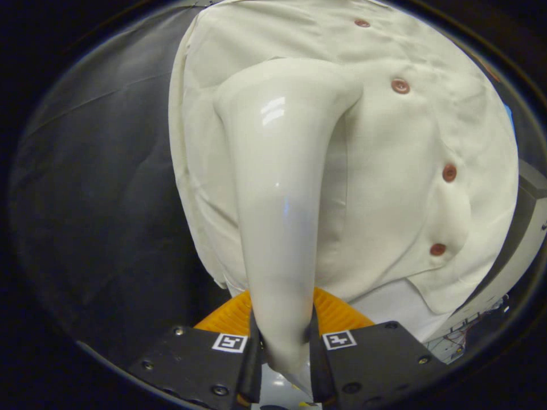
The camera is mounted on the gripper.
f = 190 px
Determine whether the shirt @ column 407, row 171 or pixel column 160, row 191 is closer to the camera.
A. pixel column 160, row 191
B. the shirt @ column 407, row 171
B. the shirt @ column 407, row 171
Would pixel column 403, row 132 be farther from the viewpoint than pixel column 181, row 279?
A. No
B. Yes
A. No
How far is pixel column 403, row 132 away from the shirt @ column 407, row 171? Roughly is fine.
4 centimetres.
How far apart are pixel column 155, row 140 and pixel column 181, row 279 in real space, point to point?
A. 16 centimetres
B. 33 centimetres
B. 33 centimetres
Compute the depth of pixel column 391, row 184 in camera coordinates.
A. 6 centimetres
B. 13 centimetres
B. 13 centimetres
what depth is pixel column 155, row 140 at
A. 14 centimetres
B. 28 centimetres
B. 28 centimetres
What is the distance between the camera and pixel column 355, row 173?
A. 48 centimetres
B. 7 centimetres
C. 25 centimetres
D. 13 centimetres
D. 13 centimetres
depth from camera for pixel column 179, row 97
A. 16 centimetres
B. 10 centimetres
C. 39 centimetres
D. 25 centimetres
A. 16 centimetres
